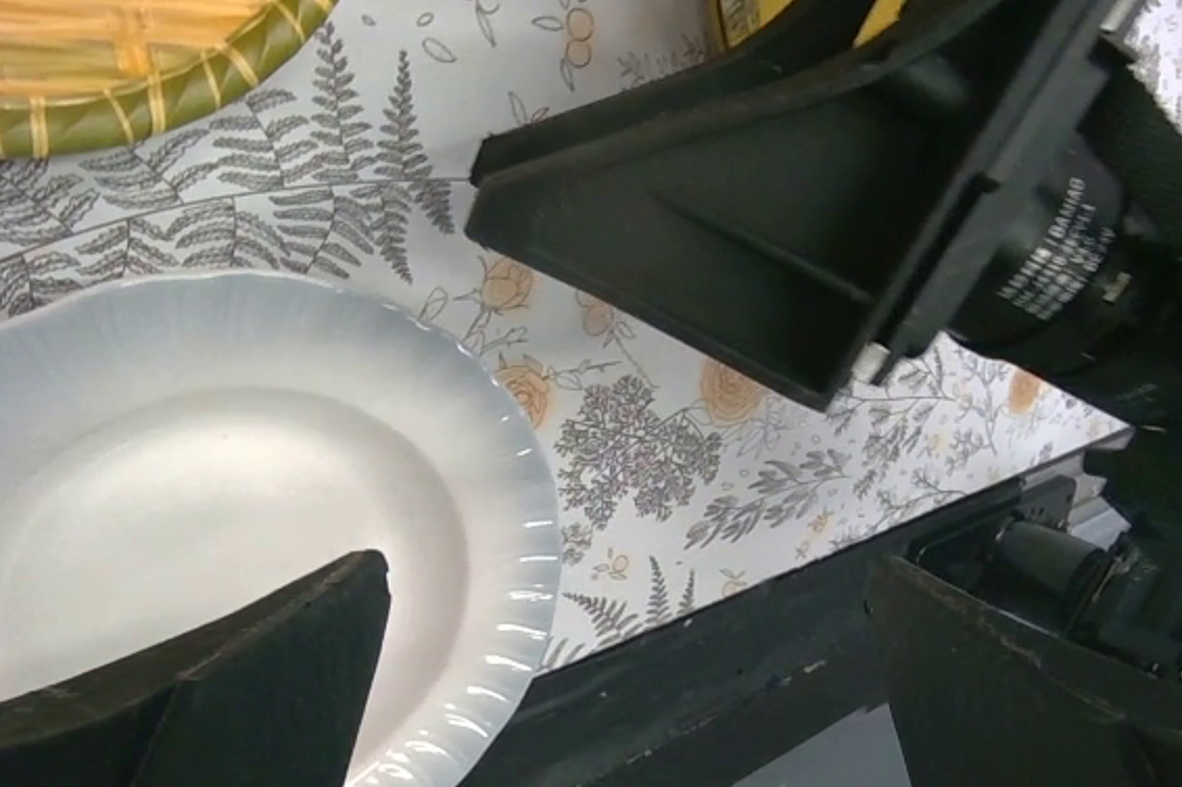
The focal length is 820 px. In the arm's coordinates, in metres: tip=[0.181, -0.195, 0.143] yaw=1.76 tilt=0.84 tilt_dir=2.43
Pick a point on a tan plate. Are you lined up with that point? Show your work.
Tan plate: at (103, 55)
Going straight down, the gripper lands at: (388, 430)
Error right in the picture ~ -0.046 m
Error up in the picture ~ 0.089 m
Picture right, in the arm's axes = (cos(yaw), sin(yaw)) = (cos(1.76), sin(1.76)) = (-0.188, 0.982)
Picture up, in the arm's axes = (-sin(yaw), cos(yaw)) = (-0.982, -0.188)
Move = error right * picture right + error up * picture up = -0.046 * (-0.188, 0.982) + 0.089 * (-0.982, -0.188) = (-0.079, -0.062) m
New position = tip + move = (0.181, -0.195) + (-0.079, -0.062) = (0.102, -0.257) m
Length of the move = sqrt((-0.079)**2 + (-0.062)**2) = 0.100 m
Lined up (within 0.02 m)? 0.100 >= 0.02, so no
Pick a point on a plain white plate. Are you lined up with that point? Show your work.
Plain white plate: at (197, 437)
Going straight down, the gripper lands at: (388, 430)
Error right in the picture ~ -0.042 m
Error up in the picture ~ 0.003 m
Picture right, in the arm's axes = (cos(yaw), sin(yaw)) = (cos(1.76), sin(1.76)) = (-0.188, 0.982)
Picture up, in the arm's axes = (-sin(yaw), cos(yaw)) = (-0.982, -0.188)
Move = error right * picture right + error up * picture up = -0.042 * (-0.188, 0.982) + 0.003 * (-0.982, -0.188) = (0.005, -0.042) m
New position = tip + move = (0.181, -0.195) + (0.005, -0.042) = (0.186, -0.237) m
Length of the move = sqrt(0.005**2 + (-0.042)**2) = 0.042 m
Lined up (within 0.02 m)? 0.042 >= 0.02, so no
